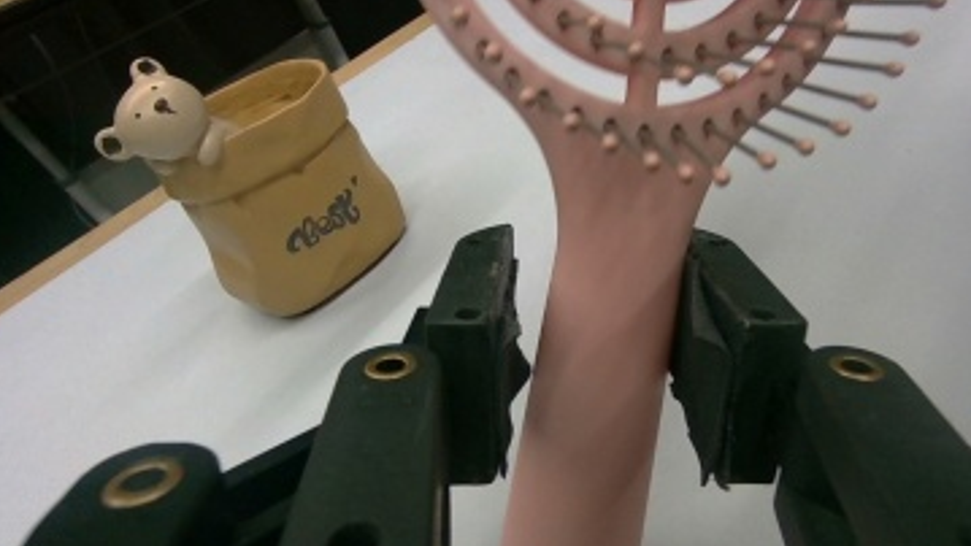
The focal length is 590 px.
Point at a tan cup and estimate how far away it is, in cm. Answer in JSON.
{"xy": [296, 212], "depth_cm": 22.4}
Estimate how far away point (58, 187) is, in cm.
130.8
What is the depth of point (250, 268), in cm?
23.1
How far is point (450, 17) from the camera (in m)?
0.082
